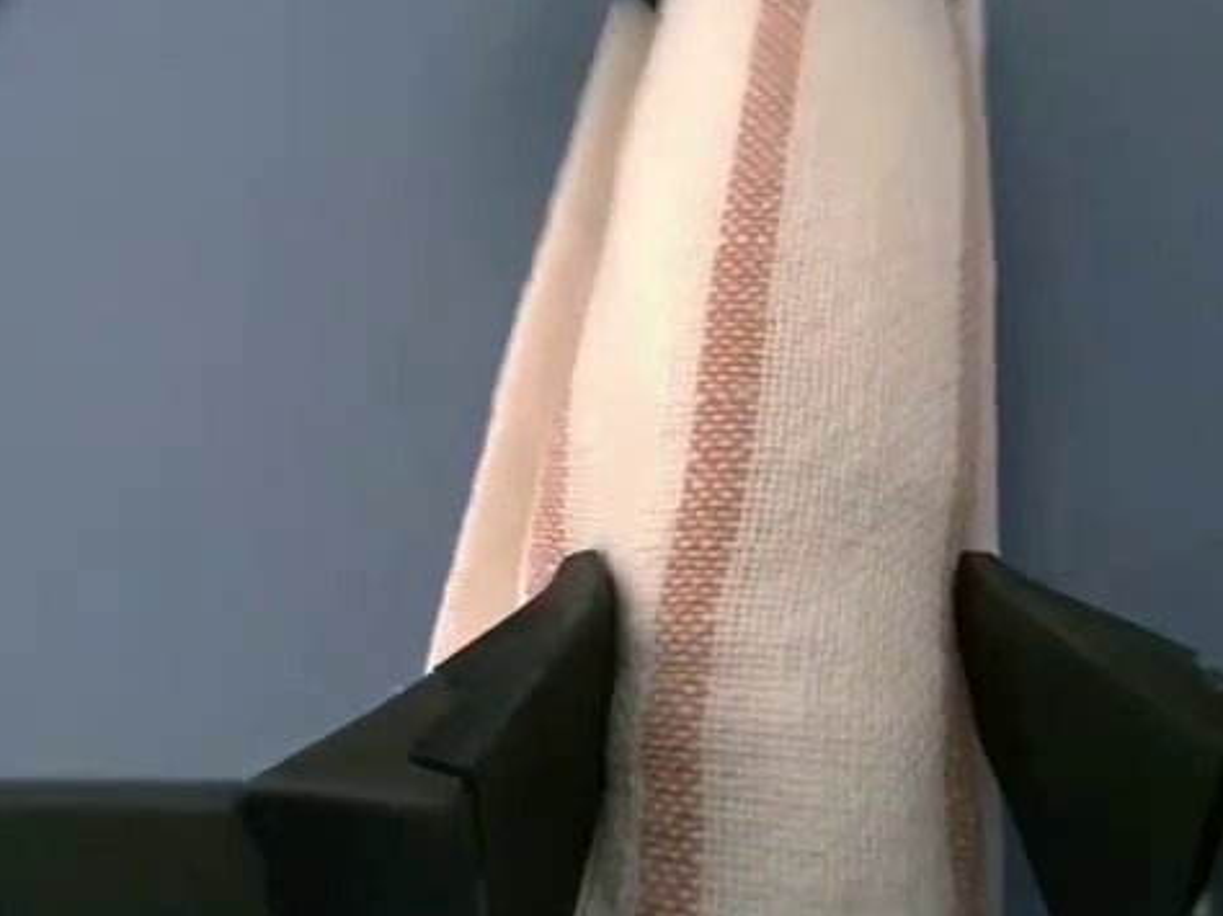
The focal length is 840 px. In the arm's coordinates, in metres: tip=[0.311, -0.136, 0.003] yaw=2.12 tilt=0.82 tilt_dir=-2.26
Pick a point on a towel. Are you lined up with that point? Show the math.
Towel: at (772, 380)
Spot straight below the gripper: (781, 613)
Gap right in the picture ≈ 0.005 m
Gap up in the picture ≈ 0.024 m
Picture right, in the arm's axes = (cos(yaw), sin(yaw)) = (cos(2.12), sin(2.12)) = (-0.522, 0.853)
Picture up, in the arm's axes = (-sin(yaw), cos(yaw)) = (-0.853, -0.522)
Move = gap right * picture right + gap up * picture up = 0.005 * (-0.522, 0.853) + 0.024 * (-0.853, -0.522) = (-0.023, -0.008) m
New position = tip + move = (0.311, -0.136) + (-0.023, -0.008) = (0.288, -0.144) m
Length of the move = sqrt((-0.023)^2 + (-0.008)^2) = 0.024 m
Lined up (within 0.02 m)? 0.024 >= 0.02, so no
